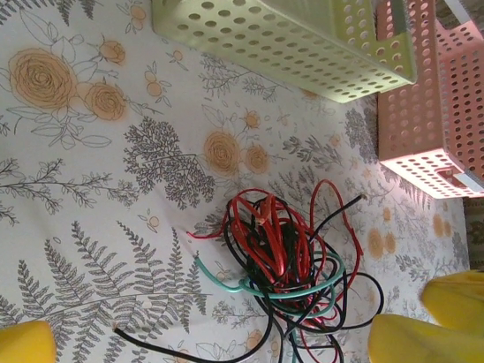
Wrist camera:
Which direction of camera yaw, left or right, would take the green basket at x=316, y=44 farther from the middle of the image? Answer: left
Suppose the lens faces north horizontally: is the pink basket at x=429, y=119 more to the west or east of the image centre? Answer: east
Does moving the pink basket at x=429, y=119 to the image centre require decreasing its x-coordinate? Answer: yes
